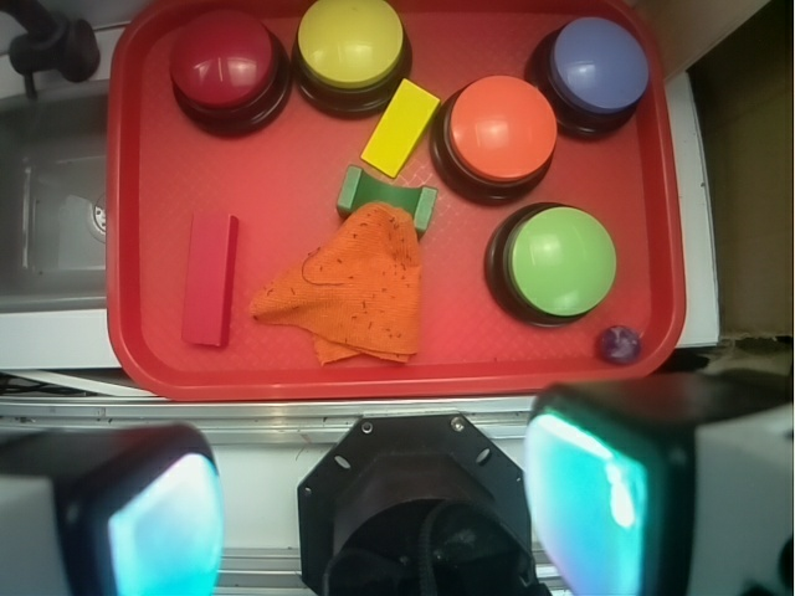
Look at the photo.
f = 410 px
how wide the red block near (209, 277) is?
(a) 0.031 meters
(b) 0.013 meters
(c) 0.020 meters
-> (a) 0.031 meters
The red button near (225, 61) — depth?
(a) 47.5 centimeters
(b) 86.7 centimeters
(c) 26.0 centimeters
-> (c) 26.0 centimeters
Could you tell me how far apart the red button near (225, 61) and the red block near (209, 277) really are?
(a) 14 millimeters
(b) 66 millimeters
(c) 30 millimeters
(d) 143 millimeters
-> (d) 143 millimeters
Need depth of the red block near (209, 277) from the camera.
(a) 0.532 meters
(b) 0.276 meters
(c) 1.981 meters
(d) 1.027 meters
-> (b) 0.276 meters
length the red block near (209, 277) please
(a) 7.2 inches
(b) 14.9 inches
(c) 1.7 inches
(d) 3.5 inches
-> (d) 3.5 inches
